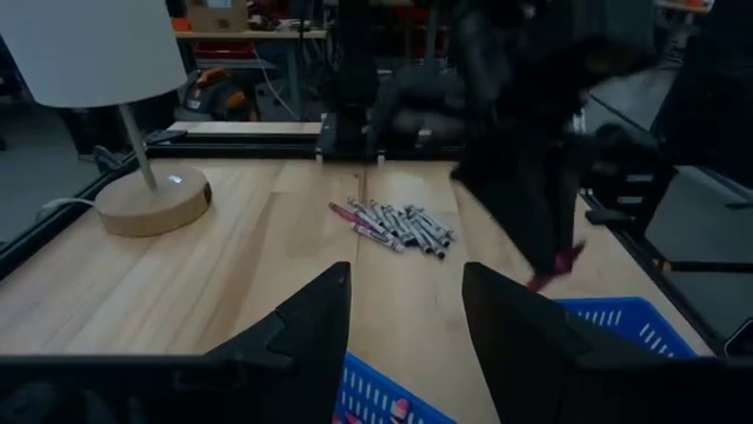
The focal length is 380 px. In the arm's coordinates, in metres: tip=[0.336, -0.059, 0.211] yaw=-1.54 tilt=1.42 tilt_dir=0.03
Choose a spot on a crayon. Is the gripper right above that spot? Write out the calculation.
Crayon: at (359, 229)
Where the gripper would land: below the image
Offset right in the image ≈ -0.033 m
Offset up in the image ≈ 0.340 m
Image right, in the arm's axes = (cos(yaw), sin(yaw)) = (cos(-1.54), sin(-1.54)) = (0.031, -1.000)
Image up, in the arm's axes = (-sin(yaw), cos(yaw)) = (1.000, 0.031)
Move = offset right * image right + offset up * image up = -0.033 * (0.031, -1.000) + 0.340 * (1.000, 0.031) = (0.339, 0.044) m
Target = tip + move = (0.336, -0.059) + (0.339, 0.044) = (0.675, -0.015) m
Distance to move = sqrt(0.339^2 + 0.044^2) = 0.342 m
Lined up (within 0.02 m)? 0.342 >= 0.02, so no
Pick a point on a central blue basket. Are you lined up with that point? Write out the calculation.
Central blue basket: at (628, 316)
Where the gripper would land: below the image
Offset right in the image ≈ 0.207 m
Offset up in the image ≈ 0.158 m
Image right, in the arm's axes = (cos(yaw), sin(yaw)) = (cos(-1.54), sin(-1.54)) = (0.031, -1.000)
Image up, in the arm's axes = (-sin(yaw), cos(yaw)) = (1.000, 0.031)
Move = offset right * image right + offset up * image up = 0.207 * (0.031, -1.000) + 0.158 * (1.000, 0.031) = (0.164, -0.202) m
Target = tip + move = (0.336, -0.059) + (0.164, -0.202) = (0.500, -0.261) m
Distance to move = sqrt(0.164^2 + (-0.202)^2) = 0.260 m
Lined up (within 0.02 m)? 0.260 >= 0.02, so no
